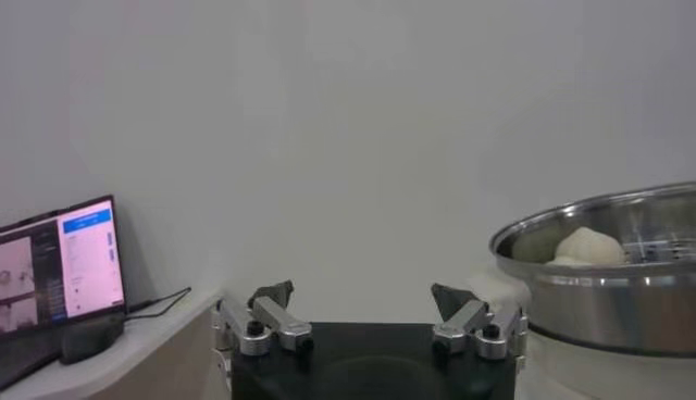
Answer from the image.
sensor-to-point (567, 128) distance	66.0 centimeters
farther of point (534, 200) and point (184, 285)	point (184, 285)
point (438, 172) camera depth	69.6 centimeters
